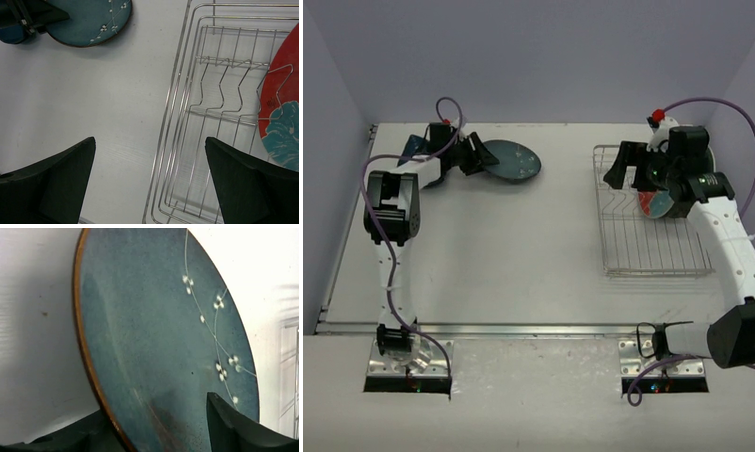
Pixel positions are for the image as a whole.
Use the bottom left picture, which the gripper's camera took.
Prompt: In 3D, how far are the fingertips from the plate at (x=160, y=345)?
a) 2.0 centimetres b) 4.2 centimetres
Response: b

